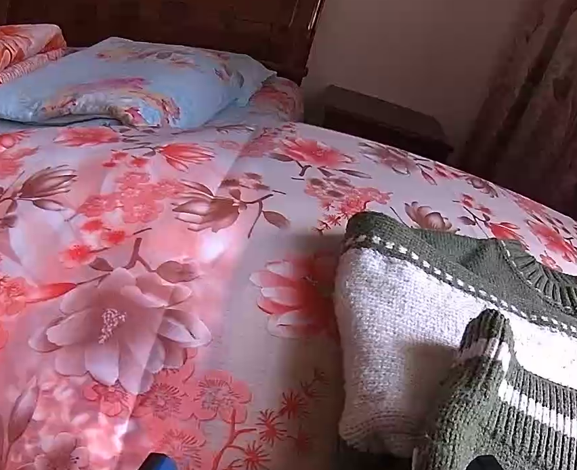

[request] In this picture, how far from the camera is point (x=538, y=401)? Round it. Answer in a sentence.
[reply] The estimated depth of point (x=538, y=401) from the camera is 16 cm.
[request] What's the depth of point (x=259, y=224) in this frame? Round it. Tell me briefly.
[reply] Looking through the camera, point (x=259, y=224) is about 29 cm away.
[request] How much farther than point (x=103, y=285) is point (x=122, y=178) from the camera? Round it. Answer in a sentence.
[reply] Compared with point (x=103, y=285), point (x=122, y=178) is farther from the lens by 9 cm.
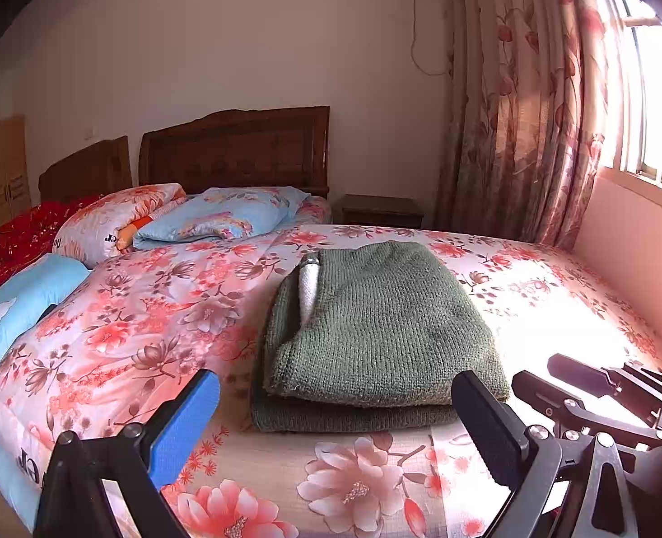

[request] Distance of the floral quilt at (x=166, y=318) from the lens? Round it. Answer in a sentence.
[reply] From the viewpoint of this photo, the floral quilt at (x=166, y=318) is 33 cm away.
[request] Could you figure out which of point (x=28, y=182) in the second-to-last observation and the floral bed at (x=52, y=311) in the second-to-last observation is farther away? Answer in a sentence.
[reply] Between point (x=28, y=182) in the second-to-last observation and the floral bed at (x=52, y=311) in the second-to-last observation, the one lying at greater depth is point (x=28, y=182) in the second-to-last observation.
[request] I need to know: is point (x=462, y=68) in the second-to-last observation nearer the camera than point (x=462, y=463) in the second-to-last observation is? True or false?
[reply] false
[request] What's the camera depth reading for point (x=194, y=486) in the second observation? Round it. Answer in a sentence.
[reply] The distance from the camera to point (x=194, y=486) in the second observation comes out to 14 cm.
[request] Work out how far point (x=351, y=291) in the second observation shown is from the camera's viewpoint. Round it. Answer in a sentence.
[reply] The camera is separated from point (x=351, y=291) in the second observation shown by 26 cm.
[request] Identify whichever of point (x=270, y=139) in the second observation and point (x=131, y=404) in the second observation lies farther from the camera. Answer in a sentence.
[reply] Between point (x=270, y=139) in the second observation and point (x=131, y=404) in the second observation, the more distant from the lens is point (x=270, y=139) in the second observation.
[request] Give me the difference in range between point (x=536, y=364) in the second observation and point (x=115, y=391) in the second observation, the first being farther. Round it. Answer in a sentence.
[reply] The depth gap between point (x=115, y=391) in the second observation and the farther point (x=536, y=364) in the second observation is 4 cm.
